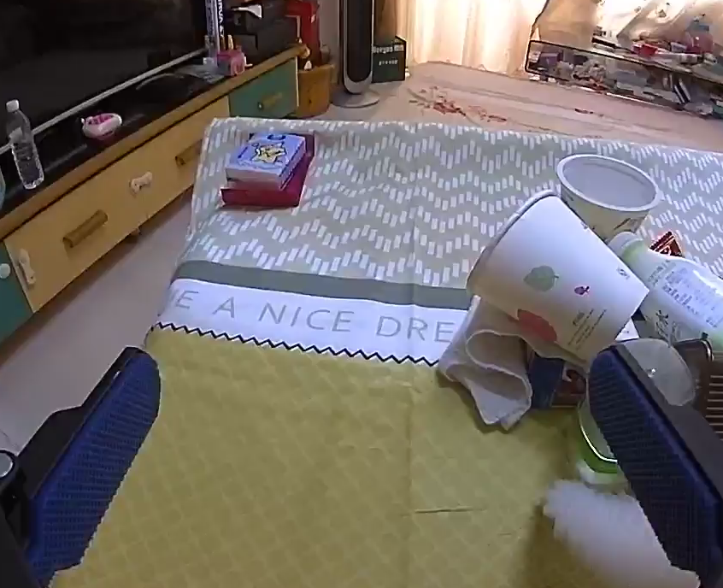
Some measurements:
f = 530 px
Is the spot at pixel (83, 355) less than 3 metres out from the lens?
Yes
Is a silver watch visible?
No
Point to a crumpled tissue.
(491, 370)
